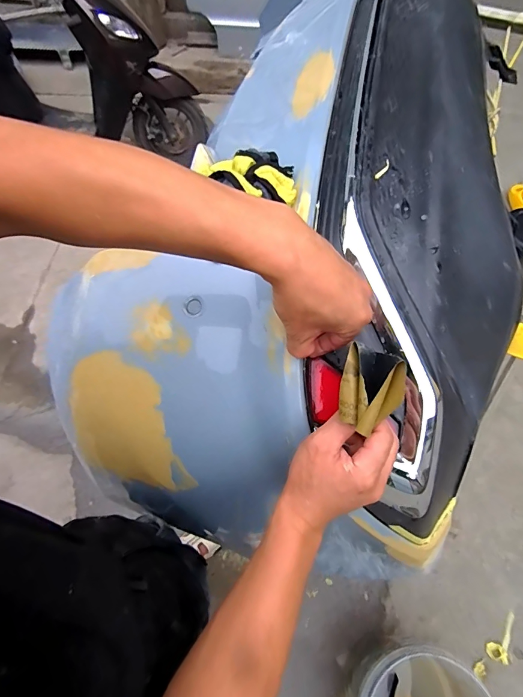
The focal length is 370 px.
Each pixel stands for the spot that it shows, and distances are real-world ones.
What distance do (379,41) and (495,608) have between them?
1.443 m

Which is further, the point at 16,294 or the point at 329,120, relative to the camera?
the point at 16,294

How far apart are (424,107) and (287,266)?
1.100 feet

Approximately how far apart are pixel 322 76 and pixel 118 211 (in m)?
0.381

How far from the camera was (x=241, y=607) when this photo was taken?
0.938 feet

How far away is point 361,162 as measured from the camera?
0.396 meters

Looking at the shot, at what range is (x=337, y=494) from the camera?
29.5 cm

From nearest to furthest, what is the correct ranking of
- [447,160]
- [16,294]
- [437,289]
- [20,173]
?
[20,173], [437,289], [447,160], [16,294]

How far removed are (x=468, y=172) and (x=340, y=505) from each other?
40.1 cm

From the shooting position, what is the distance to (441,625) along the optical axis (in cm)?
104.0

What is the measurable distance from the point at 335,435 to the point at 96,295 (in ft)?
1.023

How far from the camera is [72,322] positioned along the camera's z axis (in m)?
0.451

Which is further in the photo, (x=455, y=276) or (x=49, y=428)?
(x=49, y=428)

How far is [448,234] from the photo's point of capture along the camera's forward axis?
0.372 meters

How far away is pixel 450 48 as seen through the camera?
486 millimetres

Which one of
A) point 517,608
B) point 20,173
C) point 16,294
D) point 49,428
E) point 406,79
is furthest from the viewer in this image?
point 16,294

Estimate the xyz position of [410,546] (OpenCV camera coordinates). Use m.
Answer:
(0.196, 0.259, 0.463)

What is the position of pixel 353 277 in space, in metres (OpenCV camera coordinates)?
(0.076, -0.057, 0.297)

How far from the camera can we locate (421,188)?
0.397 m

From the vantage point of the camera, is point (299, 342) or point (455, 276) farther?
point (455, 276)

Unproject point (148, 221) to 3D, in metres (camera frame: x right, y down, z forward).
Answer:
(-0.072, -0.082, 0.247)

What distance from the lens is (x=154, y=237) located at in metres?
0.263

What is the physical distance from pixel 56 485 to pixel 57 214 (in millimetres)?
1403
